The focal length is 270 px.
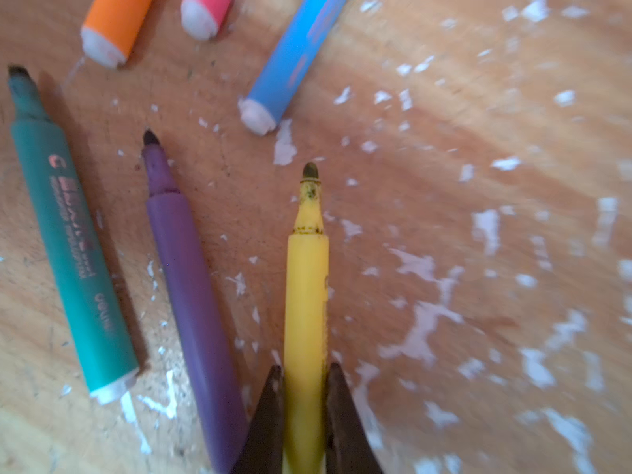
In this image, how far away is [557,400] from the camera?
0.406 feet

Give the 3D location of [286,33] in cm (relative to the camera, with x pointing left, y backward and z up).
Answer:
(1.2, -10.4, 7.7)

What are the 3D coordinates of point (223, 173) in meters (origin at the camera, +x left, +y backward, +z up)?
(0.039, -0.110, 0.025)

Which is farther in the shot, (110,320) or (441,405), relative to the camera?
(441,405)

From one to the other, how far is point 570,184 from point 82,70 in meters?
0.223

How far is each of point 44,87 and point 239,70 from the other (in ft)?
0.266

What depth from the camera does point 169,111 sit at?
0.355 feet

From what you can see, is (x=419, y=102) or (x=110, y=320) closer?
(x=110, y=320)

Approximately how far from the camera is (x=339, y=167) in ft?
0.383

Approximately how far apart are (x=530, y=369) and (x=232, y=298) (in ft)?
0.431

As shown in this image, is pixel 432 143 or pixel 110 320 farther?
pixel 432 143

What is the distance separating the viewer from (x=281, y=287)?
0.363ft

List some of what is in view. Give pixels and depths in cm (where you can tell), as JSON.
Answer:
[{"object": "counter", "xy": [448, 185], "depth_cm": 12.3}, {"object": "yellow pen", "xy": [306, 313]}]

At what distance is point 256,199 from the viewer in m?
0.111

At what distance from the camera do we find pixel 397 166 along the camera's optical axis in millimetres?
120

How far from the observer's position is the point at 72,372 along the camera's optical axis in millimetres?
98

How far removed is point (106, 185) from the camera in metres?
0.103
